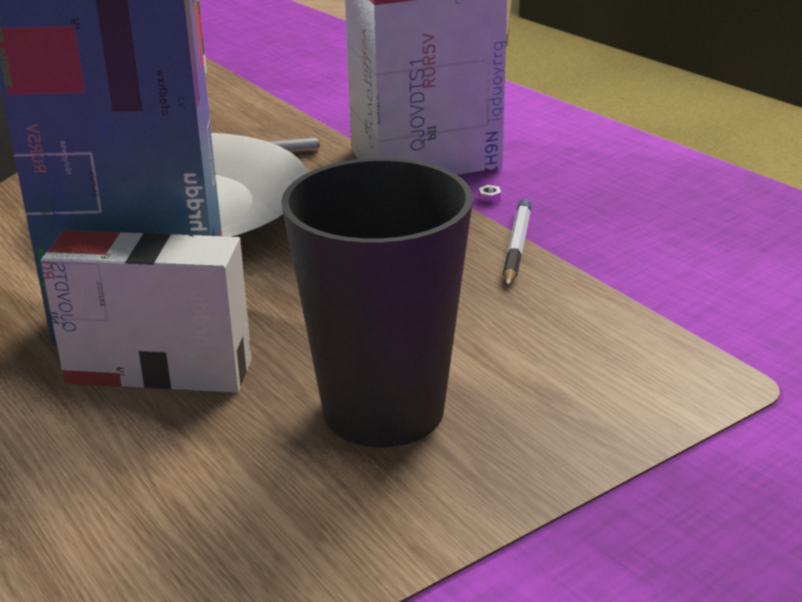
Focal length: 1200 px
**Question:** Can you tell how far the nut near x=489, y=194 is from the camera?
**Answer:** About 75.4 centimeters

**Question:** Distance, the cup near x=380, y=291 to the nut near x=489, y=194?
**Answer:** About 27.8 centimeters

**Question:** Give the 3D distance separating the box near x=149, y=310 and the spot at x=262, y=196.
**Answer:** About 20.5 centimeters

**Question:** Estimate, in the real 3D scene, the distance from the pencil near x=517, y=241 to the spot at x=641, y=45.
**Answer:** About 238.0 centimeters

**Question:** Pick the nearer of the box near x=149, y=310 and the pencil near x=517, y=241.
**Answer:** The box

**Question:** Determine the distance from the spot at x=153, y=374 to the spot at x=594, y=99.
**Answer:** About 226.5 centimeters

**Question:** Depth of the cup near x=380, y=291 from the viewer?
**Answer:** About 49.1 centimeters

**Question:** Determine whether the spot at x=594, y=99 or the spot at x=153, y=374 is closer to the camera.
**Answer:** The spot at x=153, y=374

